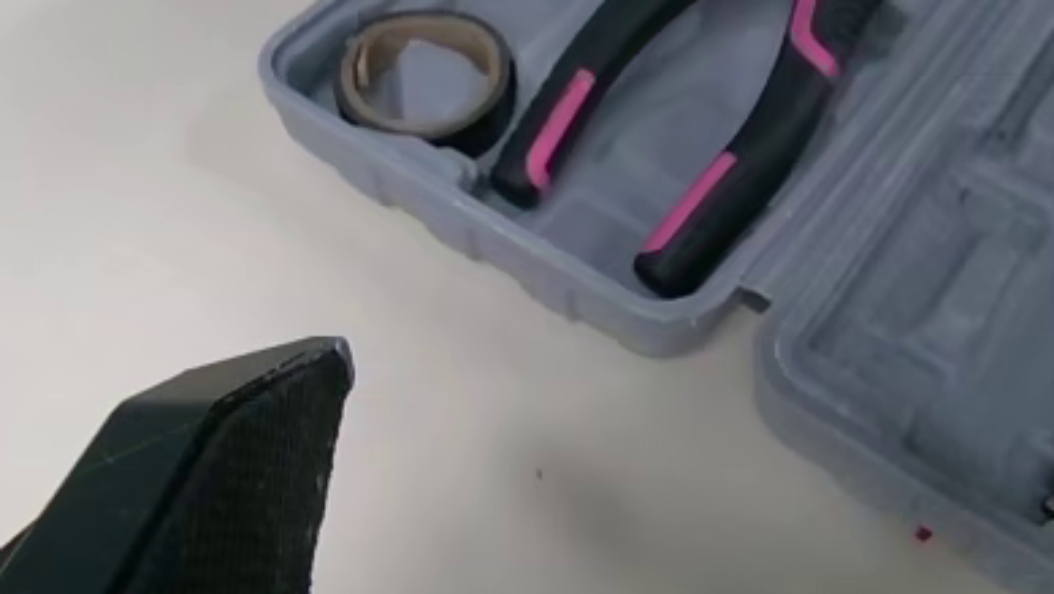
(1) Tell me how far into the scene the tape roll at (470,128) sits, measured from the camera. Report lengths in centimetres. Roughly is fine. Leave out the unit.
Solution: 24
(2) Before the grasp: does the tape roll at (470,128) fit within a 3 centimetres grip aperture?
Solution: No
